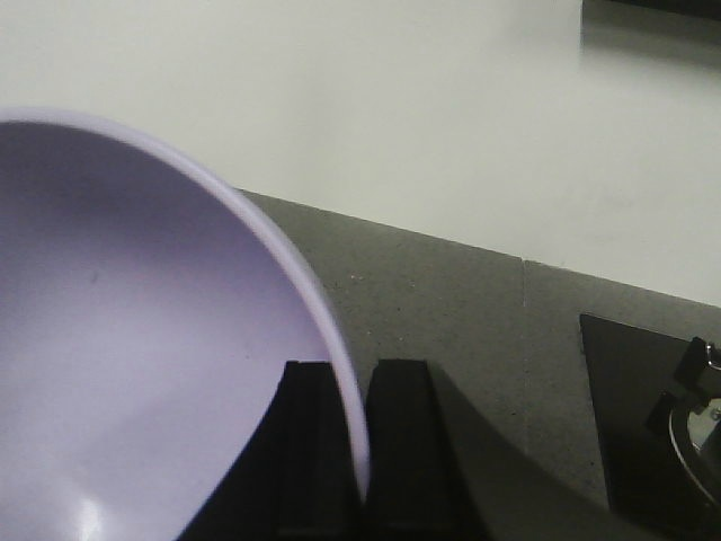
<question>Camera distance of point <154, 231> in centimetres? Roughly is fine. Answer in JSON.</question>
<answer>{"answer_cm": 14}</answer>
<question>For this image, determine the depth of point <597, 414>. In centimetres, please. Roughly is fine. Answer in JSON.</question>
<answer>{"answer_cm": 49}</answer>
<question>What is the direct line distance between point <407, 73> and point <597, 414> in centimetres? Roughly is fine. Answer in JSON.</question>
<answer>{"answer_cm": 41}</answer>
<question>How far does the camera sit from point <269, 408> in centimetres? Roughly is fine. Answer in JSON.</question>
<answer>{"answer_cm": 10}</answer>
